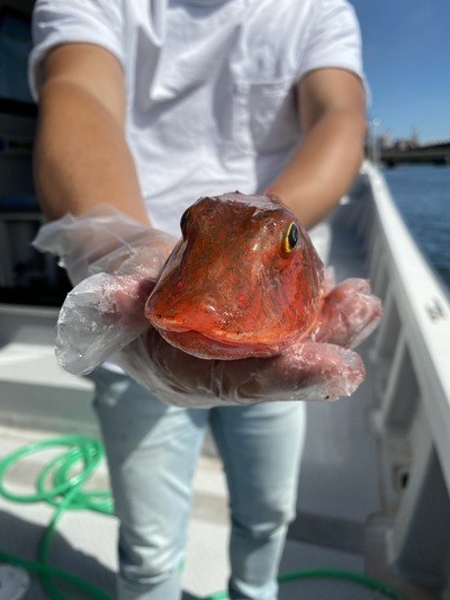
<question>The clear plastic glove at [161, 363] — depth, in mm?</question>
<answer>about 397 millimetres</answer>
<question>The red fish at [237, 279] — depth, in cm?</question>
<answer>about 35.0 centimetres</answer>
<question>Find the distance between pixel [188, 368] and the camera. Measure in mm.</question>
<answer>about 390 millimetres</answer>
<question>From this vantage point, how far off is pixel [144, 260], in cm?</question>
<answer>about 40.7 centimetres</answer>
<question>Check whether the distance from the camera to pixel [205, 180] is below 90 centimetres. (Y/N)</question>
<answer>Y</answer>
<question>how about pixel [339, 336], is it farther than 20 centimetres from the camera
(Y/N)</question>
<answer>Y</answer>
